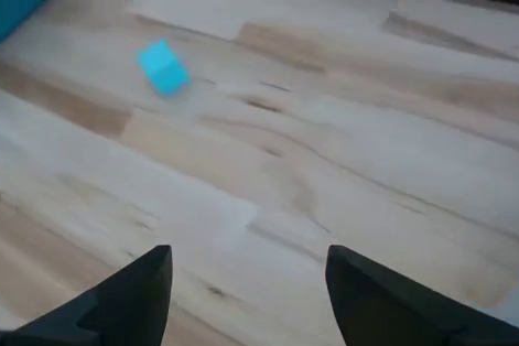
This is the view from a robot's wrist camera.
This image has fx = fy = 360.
The remaining forward travel before the fingers are even with the blue block at [160, 64] is 23.2 centimetres.
Measured sideways from the fingers, the position of the blue block at [160, 64] is 6.0 centimetres left.
In this camera frame, the fingers aim at the blue block at [160, 64] once they move up.
